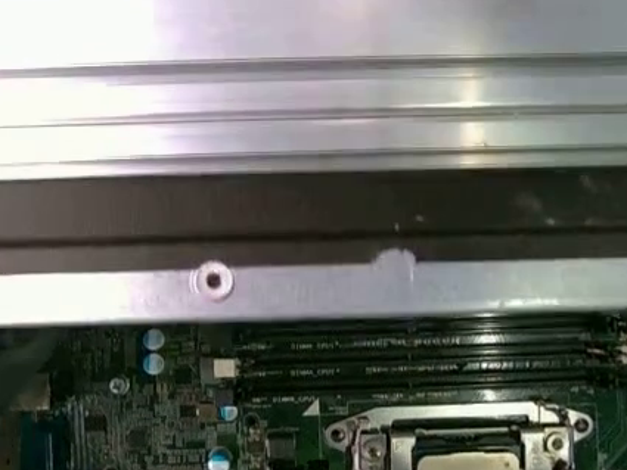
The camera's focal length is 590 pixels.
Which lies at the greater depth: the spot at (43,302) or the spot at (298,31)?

spot at (298,31)

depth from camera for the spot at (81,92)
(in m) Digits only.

0.244

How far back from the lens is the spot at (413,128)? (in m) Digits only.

0.260

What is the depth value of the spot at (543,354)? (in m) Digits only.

0.226

